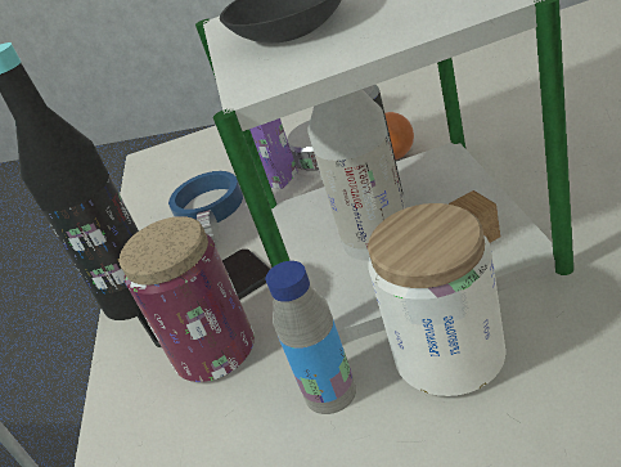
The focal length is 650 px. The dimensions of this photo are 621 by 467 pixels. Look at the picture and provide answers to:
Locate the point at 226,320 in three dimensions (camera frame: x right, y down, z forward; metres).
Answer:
(-0.073, 0.077, 0.569)

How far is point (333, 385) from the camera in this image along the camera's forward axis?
20.31 inches

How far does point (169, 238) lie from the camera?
54.9cm

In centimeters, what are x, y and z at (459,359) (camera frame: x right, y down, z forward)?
(10.9, 9.2, 48.7)

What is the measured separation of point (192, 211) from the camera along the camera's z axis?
0.798 meters

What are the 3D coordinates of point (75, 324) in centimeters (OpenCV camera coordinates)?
(-85.0, 33.0, 231.7)

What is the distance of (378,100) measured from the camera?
63.8 centimetres

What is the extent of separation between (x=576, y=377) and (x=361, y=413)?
163 mm

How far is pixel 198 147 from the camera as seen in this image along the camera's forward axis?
3.258 feet

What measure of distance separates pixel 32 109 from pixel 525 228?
0.469 meters

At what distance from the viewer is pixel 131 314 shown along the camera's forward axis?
2.289 ft

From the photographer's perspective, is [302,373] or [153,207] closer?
[302,373]

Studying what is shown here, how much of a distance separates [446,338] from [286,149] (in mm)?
413

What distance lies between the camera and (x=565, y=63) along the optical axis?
889 mm

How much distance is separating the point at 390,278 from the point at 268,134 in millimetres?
377

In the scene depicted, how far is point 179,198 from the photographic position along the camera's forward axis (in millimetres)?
848

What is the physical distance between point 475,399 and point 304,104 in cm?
25.9

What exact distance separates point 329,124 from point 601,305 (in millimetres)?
269

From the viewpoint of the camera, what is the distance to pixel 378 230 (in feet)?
1.616
